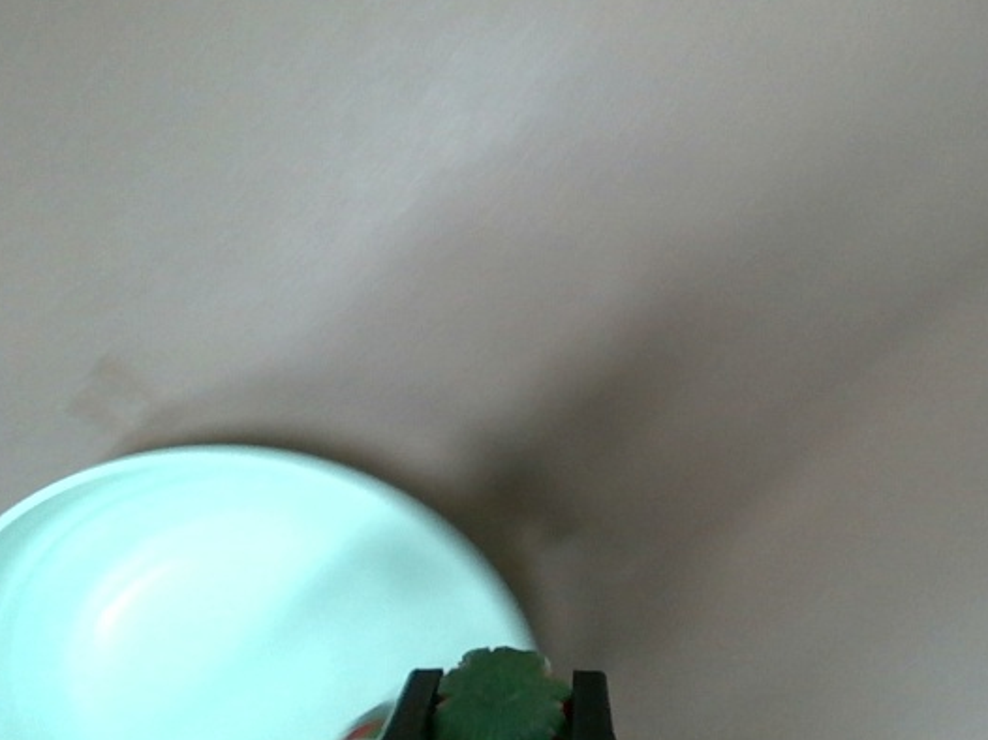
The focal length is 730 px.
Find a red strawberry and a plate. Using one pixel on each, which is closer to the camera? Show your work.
Red strawberry: at (500, 725), depth: about 13.5 cm
Plate: at (183, 613), depth: about 24.8 cm
Depths: 13.5 < 24.8
Answer: red strawberry
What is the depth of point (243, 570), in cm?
24.5
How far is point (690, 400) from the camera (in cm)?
24.7
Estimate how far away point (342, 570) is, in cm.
24.7
